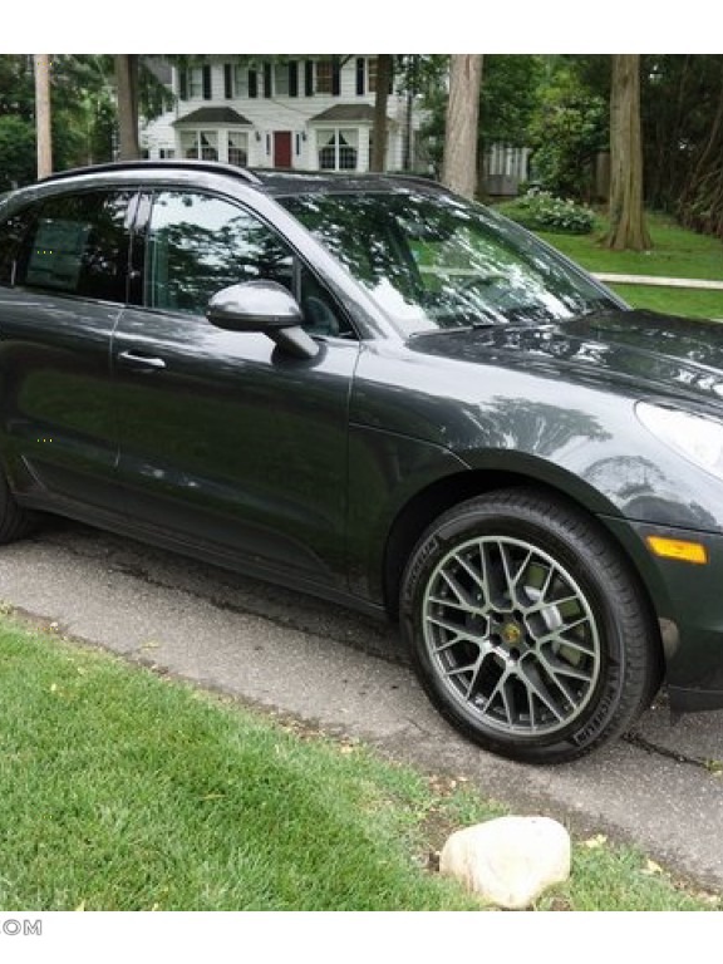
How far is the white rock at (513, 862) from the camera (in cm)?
263.1
